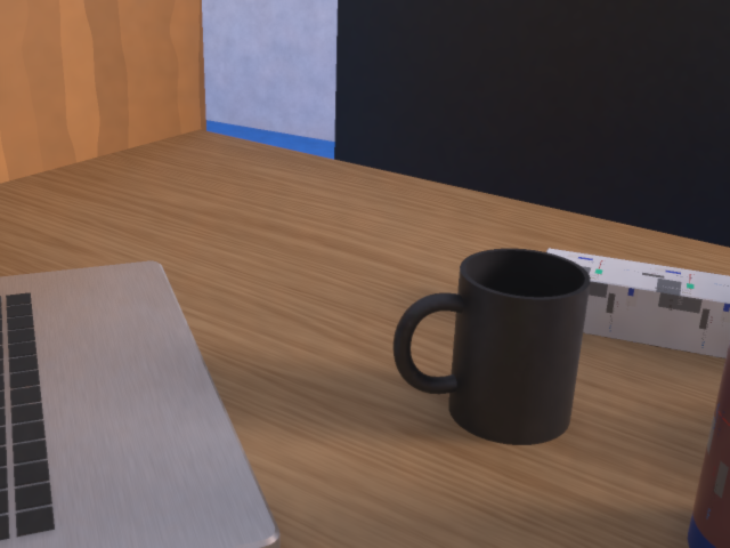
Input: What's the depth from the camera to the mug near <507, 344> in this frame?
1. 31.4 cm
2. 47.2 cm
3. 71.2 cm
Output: 2.
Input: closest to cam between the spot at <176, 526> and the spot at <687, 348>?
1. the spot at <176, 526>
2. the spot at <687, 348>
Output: 1.
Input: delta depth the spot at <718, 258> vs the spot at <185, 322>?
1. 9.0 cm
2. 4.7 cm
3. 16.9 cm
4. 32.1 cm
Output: 3.
